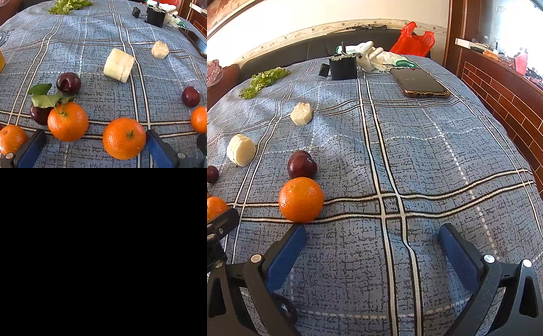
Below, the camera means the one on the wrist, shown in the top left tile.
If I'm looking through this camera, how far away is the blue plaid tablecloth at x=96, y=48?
18.8 centimetres
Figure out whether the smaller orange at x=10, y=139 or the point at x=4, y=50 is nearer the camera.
the smaller orange at x=10, y=139
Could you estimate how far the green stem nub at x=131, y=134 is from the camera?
8.0 centimetres
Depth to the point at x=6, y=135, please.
6.9 centimetres
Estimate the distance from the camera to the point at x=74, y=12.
31.1 centimetres
